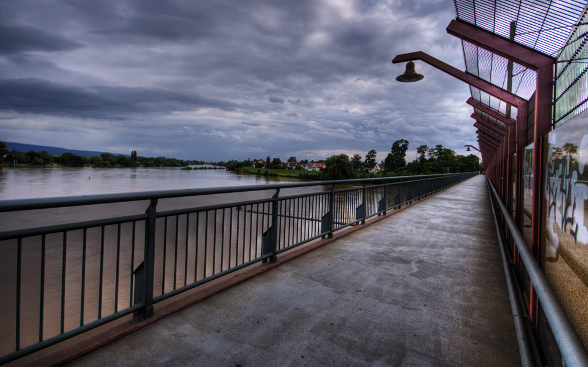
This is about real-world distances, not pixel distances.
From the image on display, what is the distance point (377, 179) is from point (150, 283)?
18.6 ft

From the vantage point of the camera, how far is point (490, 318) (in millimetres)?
2740

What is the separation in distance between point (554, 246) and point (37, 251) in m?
34.1

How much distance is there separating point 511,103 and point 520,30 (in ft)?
7.54

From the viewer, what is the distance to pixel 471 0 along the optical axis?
4.18m

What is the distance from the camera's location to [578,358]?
3.37ft

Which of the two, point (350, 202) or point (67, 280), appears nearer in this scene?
point (350, 202)

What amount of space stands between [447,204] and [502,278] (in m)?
8.09

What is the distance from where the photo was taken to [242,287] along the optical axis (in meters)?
3.26

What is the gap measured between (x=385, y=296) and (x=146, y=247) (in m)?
2.38

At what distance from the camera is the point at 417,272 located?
3.89 metres

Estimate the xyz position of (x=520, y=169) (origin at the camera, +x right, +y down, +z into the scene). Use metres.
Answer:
(3.29, -0.21, 4.34)

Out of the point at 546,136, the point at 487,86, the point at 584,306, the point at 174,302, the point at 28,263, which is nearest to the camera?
the point at 584,306

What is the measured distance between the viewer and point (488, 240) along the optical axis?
5.77m

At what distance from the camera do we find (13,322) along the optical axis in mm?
10984

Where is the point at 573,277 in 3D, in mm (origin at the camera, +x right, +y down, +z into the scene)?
(1308, 442, 1400)

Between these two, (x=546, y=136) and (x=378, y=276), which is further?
(x=378, y=276)

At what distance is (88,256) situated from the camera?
20234 millimetres

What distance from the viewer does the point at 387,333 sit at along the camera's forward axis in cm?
245

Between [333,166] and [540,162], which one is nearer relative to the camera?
[540,162]

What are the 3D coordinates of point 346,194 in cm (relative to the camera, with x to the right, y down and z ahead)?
(113, 25, 644)

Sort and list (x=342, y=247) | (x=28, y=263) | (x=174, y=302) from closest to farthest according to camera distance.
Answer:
(x=174, y=302), (x=342, y=247), (x=28, y=263)

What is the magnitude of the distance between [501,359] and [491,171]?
27158 mm
